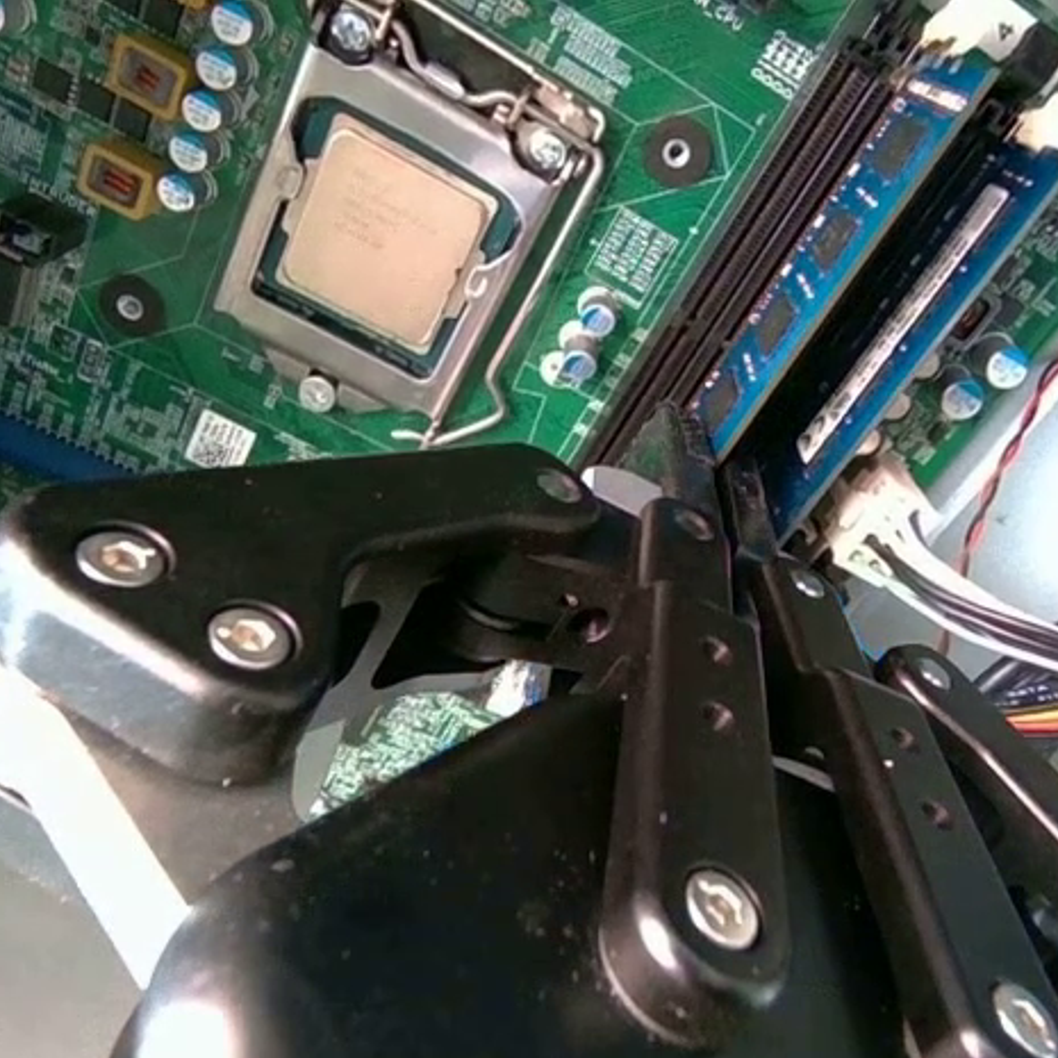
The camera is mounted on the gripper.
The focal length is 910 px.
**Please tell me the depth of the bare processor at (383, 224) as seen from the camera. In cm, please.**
15.5 centimetres.

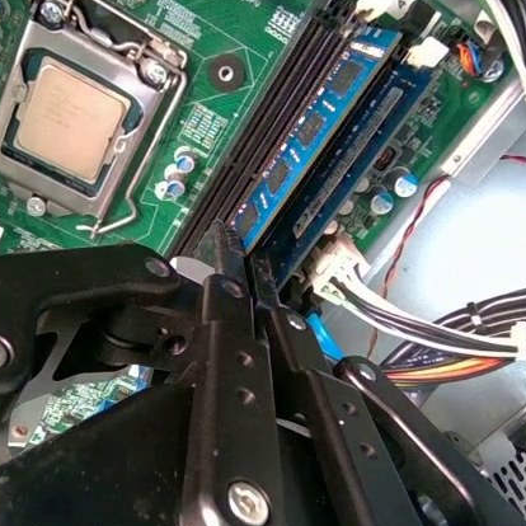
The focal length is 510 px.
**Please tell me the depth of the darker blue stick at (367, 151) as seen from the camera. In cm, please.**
14.8 centimetres.

